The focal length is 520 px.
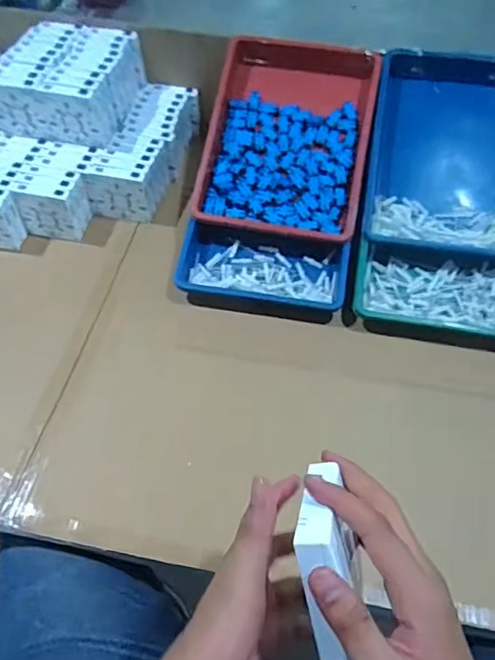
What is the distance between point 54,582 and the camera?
1.731 feet

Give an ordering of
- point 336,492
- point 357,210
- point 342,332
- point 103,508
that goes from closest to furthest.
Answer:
point 336,492 < point 103,508 < point 342,332 < point 357,210

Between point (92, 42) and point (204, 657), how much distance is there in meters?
0.879

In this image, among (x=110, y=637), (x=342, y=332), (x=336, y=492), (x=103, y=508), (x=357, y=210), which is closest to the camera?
(x=336, y=492)

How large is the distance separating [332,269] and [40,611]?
0.548 m

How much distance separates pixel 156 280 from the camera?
0.762 meters

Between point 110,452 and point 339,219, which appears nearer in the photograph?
point 110,452

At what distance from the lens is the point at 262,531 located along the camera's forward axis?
302mm

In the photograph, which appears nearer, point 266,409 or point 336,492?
point 336,492

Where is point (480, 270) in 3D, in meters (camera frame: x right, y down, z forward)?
(0.336, -0.086, 0.743)

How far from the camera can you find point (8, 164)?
2.609ft

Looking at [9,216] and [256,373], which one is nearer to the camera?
[256,373]

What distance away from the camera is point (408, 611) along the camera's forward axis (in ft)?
0.939

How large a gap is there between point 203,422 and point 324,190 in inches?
15.22

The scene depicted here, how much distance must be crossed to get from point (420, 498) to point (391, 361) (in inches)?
6.47

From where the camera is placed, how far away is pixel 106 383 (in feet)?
2.176

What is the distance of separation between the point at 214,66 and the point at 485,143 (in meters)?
0.458

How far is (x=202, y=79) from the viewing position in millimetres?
893

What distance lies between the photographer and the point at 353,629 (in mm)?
272

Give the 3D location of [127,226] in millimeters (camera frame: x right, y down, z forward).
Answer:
(-196, -168, 840)

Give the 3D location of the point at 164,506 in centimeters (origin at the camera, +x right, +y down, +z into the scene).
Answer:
(-9.4, 20.1, 58.7)

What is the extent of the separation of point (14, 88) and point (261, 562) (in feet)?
2.525

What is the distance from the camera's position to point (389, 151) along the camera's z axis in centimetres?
78.5
